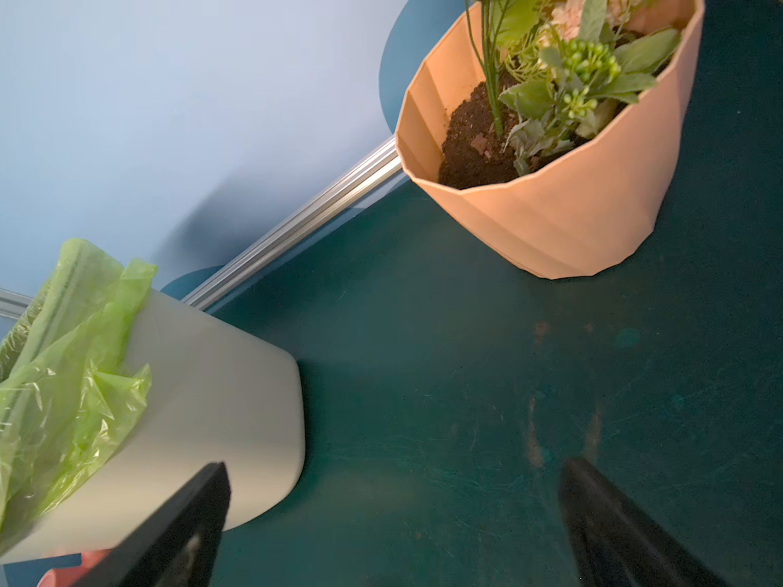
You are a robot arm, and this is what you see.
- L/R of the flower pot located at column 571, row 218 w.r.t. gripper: Right
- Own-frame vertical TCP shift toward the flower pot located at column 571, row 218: Up
